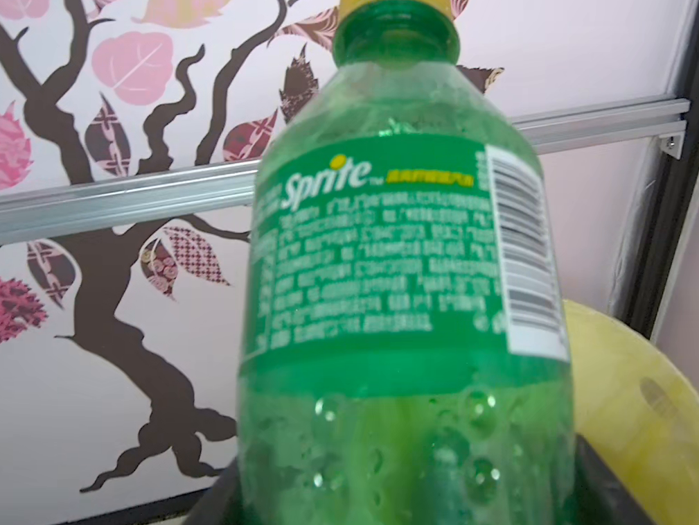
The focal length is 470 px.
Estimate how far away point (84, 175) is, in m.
0.415
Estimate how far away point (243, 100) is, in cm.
41.3
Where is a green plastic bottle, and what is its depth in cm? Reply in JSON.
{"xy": [409, 381], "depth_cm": 6.1}
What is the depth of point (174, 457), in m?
0.608
